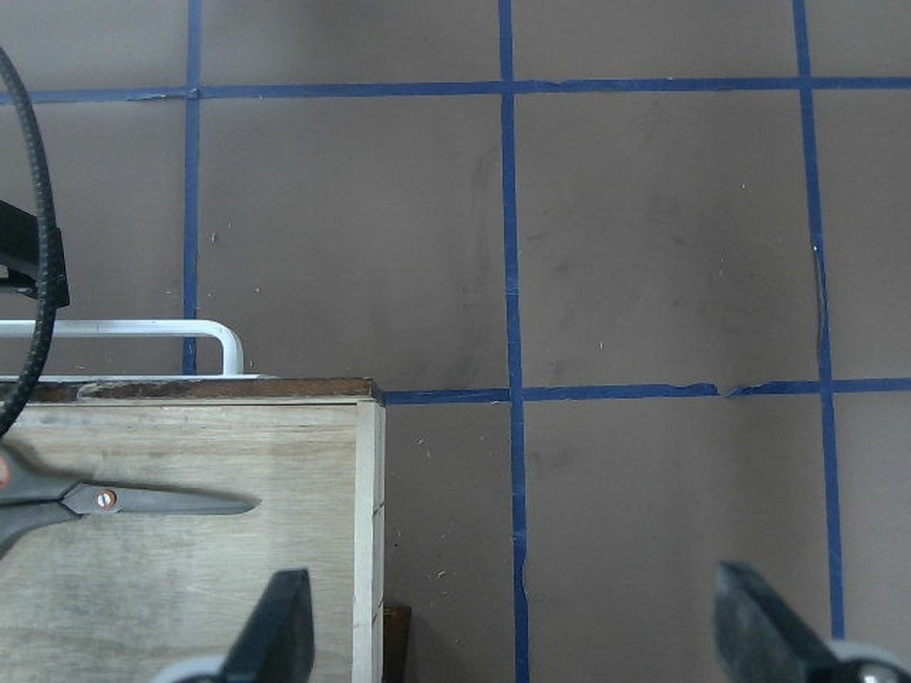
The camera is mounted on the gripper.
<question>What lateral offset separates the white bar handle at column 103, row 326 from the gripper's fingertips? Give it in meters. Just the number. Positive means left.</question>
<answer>0.202</answer>
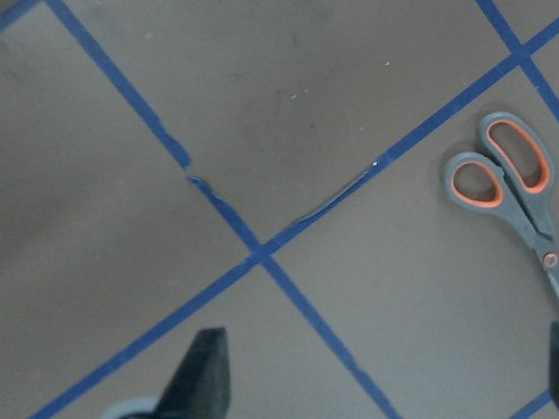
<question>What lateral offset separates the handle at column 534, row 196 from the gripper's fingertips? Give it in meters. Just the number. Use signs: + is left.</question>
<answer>-0.126</answer>
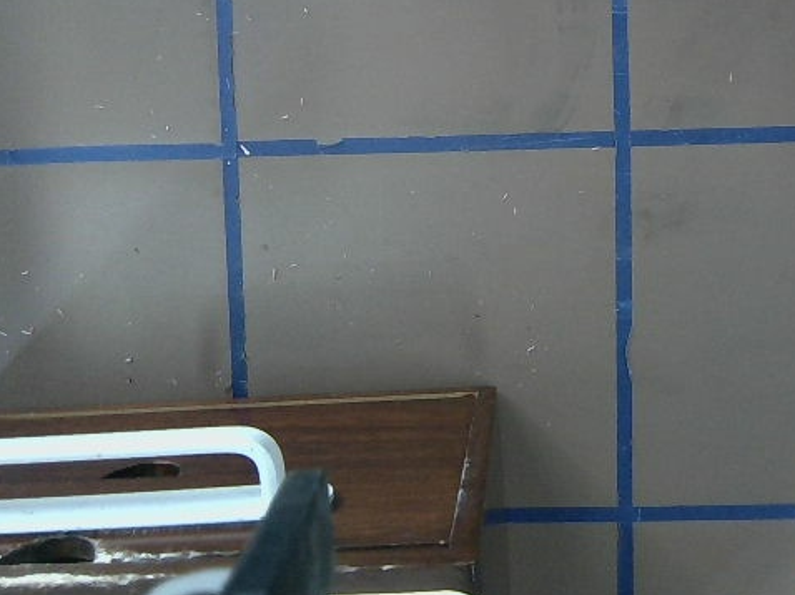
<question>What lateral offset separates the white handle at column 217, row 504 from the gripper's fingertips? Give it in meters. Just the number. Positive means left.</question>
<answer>0.148</answer>
